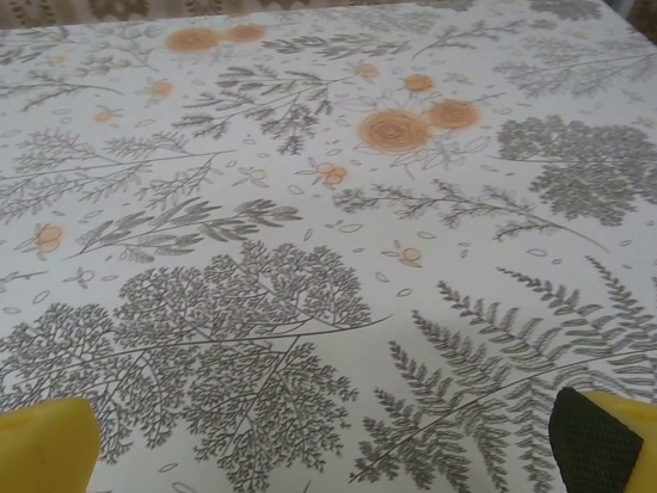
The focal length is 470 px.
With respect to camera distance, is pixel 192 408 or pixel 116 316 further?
pixel 116 316

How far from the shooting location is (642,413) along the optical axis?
0.079 meters

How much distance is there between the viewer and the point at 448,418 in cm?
17.0

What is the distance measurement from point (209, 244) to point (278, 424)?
93 mm

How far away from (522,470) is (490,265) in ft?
0.288

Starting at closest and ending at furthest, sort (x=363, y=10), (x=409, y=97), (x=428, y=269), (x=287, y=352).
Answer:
(x=287, y=352), (x=428, y=269), (x=409, y=97), (x=363, y=10)

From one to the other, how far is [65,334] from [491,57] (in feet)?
1.040

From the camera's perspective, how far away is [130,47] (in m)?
0.342

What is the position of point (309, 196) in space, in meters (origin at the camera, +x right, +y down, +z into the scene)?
(-0.010, -0.026, 0.242)

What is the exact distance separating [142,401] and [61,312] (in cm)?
6.0

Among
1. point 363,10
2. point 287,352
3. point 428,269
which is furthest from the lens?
point 363,10

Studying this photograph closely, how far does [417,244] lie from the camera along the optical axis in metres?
0.222

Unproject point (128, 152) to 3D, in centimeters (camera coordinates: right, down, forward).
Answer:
(-11.6, -5.4, 26.6)

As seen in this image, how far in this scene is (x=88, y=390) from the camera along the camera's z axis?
176mm

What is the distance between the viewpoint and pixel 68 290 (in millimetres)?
205

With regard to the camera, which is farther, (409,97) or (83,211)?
(409,97)

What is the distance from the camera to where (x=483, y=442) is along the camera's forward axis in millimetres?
165

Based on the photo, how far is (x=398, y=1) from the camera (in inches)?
16.27

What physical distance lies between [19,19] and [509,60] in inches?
15.46

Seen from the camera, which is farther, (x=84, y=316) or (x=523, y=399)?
(x=84, y=316)

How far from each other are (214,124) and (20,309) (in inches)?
5.74

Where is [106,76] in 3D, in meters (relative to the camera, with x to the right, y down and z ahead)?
(-0.153, -0.117, 0.315)

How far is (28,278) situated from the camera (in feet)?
0.686
